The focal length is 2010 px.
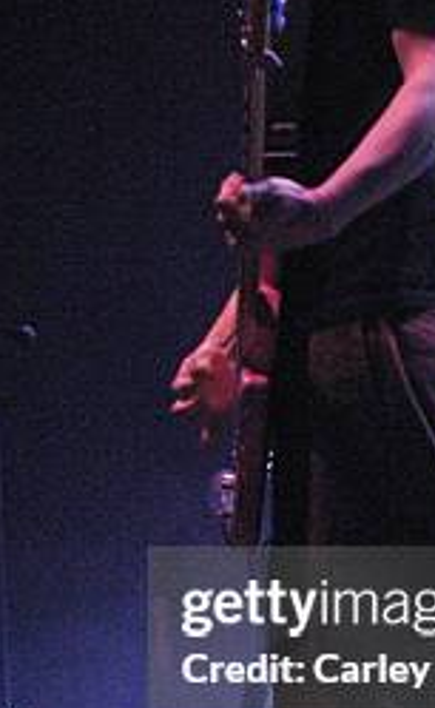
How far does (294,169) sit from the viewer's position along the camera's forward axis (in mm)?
2858

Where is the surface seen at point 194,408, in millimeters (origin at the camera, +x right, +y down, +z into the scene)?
(-33, 79, 2968)

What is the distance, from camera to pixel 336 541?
2.70 m

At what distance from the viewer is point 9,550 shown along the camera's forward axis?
8321mm

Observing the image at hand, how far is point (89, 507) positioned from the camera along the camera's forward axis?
8475 mm

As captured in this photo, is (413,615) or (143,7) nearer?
(413,615)

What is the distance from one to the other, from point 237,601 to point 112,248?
5.14 feet

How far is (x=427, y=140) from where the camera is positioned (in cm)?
267

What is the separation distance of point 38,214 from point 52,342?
53 cm

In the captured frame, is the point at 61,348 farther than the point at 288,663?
Yes

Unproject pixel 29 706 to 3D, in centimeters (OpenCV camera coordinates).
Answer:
(-77, 145, 834)

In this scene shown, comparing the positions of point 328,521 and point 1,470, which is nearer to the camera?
point 328,521

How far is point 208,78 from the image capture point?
8.47 metres

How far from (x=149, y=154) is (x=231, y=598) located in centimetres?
188

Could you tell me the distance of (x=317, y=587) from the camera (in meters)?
2.70

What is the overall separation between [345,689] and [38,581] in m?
5.78

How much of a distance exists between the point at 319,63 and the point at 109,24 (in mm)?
5379

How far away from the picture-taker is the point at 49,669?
8.37m

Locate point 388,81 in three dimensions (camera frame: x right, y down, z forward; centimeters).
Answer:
(24, -39, 286)

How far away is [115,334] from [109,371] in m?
0.16

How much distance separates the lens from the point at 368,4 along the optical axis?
9.43ft
